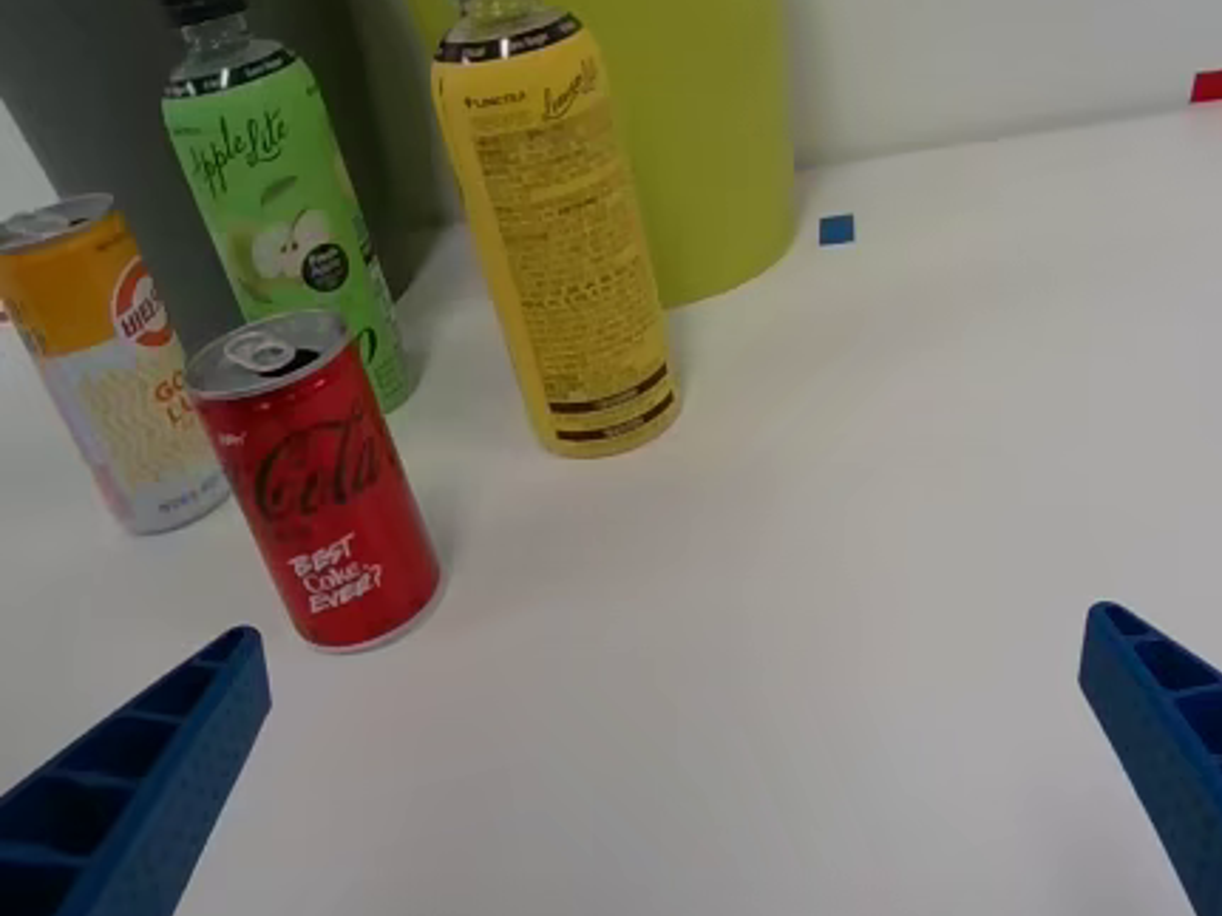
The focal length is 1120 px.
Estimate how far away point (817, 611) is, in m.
0.349
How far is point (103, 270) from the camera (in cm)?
41.9
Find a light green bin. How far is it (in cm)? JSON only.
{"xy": [636, 26], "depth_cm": 48.7}
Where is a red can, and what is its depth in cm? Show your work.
Position in the image: (316, 477)
Edge pixels: (256, 324), (378, 642)
Size in pixels = √((378 - 256)² + (642 - 324)²) = 341 px
Actual size ≈ 11.2 cm
Distance = focal length × actual size / size in pixels = 1120 × 11.2 / 341 = 36.8 cm
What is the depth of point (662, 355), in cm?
44.8
